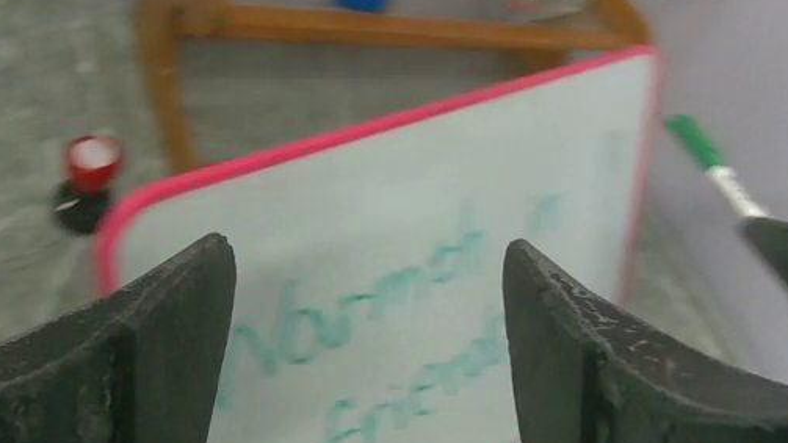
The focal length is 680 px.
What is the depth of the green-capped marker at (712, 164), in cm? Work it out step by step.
True span ≈ 7.4 cm
Edges: (675, 116), (754, 217)
Span in pixels = √((754 - 675)² + (217 - 116)²) = 128 px
Distance from the camera = focal length × true span / span in pixels = 680 × 7.4 / 128 = 39.3 cm
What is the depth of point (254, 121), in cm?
63.1
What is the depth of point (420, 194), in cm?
34.6
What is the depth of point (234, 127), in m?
0.62
